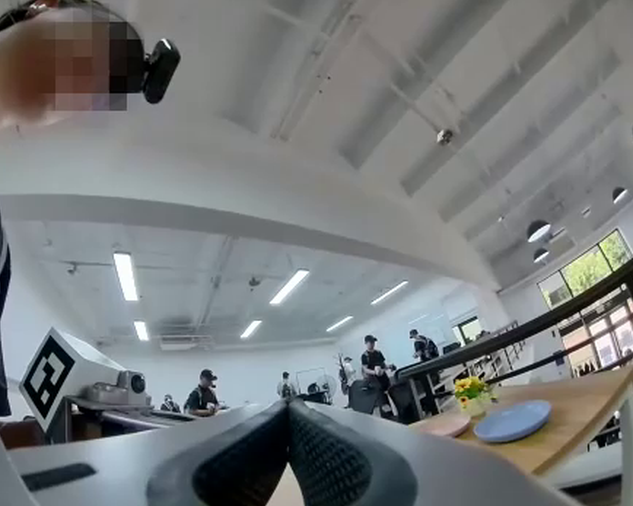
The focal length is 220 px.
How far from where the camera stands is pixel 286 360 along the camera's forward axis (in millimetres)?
5675

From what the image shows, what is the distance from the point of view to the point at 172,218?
45.96 inches

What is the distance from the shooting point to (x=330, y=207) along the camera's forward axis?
2030 millimetres

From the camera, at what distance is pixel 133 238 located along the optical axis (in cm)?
247.5

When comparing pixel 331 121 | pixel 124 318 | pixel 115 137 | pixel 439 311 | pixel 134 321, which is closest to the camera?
pixel 115 137

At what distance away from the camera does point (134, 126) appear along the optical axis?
1306 millimetres

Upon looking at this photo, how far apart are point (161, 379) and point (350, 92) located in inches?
252.38

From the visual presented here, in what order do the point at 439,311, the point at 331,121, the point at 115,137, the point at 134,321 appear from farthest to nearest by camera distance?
the point at 439,311
the point at 134,321
the point at 331,121
the point at 115,137

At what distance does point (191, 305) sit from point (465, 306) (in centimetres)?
677.4

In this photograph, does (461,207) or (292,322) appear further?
(292,322)

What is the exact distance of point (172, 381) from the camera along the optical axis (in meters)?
3.98

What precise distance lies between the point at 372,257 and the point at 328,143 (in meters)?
1.57

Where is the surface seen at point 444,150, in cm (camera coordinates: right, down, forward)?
(208.6, -171.8, 335.3)

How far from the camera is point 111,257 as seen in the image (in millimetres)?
2480

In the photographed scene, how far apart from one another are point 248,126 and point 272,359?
547.0cm

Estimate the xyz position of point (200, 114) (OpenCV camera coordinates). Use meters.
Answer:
(-1.056, -1.377, 1.829)

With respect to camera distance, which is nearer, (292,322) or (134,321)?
(134,321)

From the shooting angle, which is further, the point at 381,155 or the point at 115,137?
the point at 381,155

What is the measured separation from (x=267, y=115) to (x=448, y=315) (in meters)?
5.95

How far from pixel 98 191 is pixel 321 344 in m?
6.57

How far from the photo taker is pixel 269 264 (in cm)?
410.4

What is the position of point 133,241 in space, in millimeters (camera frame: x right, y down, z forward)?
(-2536, -267, 2509)

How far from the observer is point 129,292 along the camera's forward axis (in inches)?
96.97
